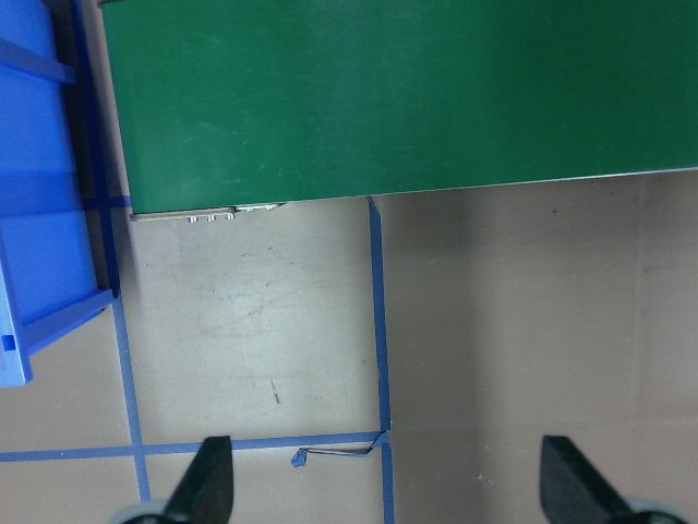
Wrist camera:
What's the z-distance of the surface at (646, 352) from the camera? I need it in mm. The surface at (646, 352) sits about 472 millimetres away.
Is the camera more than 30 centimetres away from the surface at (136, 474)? Yes
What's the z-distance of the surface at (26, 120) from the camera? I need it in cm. Close to 36.7 centimetres.
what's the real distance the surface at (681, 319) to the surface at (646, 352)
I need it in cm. They're about 4.3 centimetres apart.
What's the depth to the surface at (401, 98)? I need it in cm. Around 36.3 centimetres.
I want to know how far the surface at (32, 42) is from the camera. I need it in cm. Roughly 37.9 centimetres from the viewpoint.
